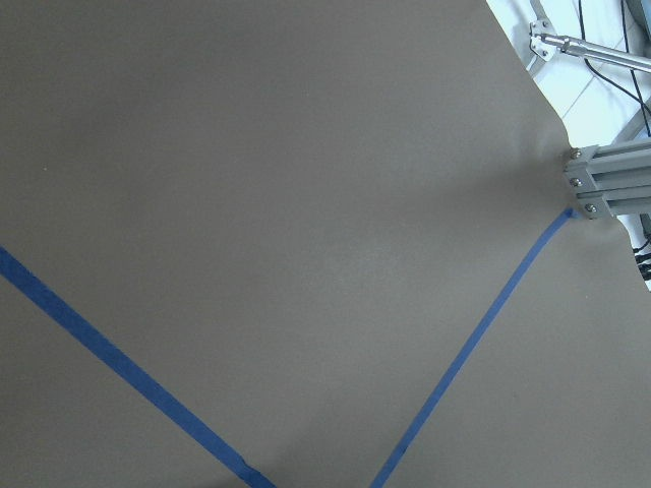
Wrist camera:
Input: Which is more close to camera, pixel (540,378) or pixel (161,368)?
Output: pixel (161,368)
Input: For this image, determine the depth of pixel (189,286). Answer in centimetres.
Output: 28.7 cm
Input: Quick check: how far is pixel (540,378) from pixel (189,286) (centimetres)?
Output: 33.0 cm
